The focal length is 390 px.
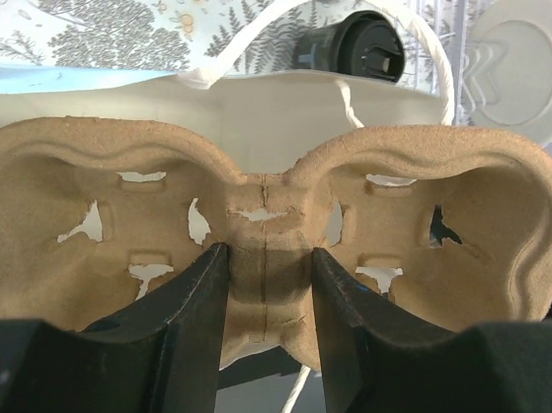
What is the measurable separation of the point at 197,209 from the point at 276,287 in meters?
0.046

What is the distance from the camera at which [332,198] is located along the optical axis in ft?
0.512

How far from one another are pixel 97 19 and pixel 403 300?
33.4cm

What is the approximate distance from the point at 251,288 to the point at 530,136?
519mm

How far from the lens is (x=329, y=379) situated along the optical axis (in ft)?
0.324

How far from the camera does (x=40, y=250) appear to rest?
0.500 feet

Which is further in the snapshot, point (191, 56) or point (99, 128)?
point (191, 56)

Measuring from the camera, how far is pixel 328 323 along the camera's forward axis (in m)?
0.100

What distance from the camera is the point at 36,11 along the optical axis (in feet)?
1.010

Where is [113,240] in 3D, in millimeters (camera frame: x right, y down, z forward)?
(-73, 15, 172)

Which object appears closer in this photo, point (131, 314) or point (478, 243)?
point (131, 314)

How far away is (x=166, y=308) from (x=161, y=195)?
3.20 inches

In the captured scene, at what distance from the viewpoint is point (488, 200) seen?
0.488ft

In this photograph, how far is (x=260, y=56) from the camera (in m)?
0.422

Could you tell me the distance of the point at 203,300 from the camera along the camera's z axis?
9.6 centimetres

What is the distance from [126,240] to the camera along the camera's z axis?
0.171m

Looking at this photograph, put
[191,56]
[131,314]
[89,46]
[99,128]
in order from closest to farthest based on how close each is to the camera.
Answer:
[131,314] < [99,128] < [89,46] < [191,56]

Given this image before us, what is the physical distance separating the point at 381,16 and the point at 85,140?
1.083 ft

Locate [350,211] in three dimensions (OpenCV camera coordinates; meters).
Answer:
(0.031, 0.002, 0.164)

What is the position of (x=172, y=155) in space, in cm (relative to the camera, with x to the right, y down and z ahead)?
(-3.5, -1.7, 12.9)

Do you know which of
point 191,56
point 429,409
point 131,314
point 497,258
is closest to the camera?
point 429,409

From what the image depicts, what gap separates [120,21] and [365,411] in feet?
1.228

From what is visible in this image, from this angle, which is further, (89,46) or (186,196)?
(89,46)
